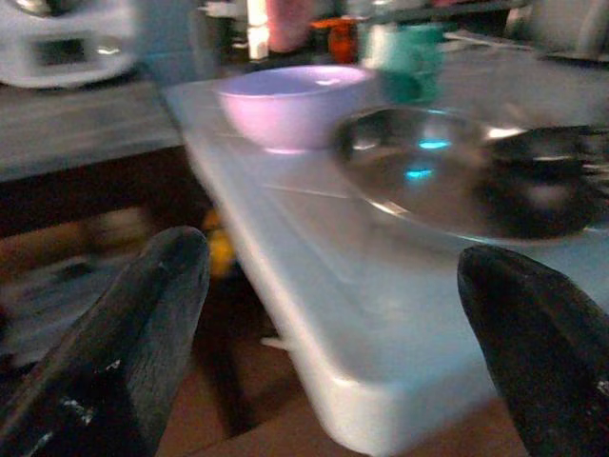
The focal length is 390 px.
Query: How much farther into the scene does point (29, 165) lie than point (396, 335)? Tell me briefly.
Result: Something like 257 millimeters.
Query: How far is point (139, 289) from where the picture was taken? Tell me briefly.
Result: It's roughly 69 millimeters from the lens.
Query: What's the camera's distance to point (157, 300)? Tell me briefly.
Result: The camera is 69 millimeters from point (157, 300).
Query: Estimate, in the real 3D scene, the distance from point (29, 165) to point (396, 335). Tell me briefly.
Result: Close to 450 millimeters.
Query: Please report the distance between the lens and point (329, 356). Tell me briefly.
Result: Close to 174 millimeters.
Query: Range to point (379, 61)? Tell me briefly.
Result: It's 426 millimeters away.
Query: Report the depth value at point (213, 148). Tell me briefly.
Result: The camera is 421 millimeters from point (213, 148).
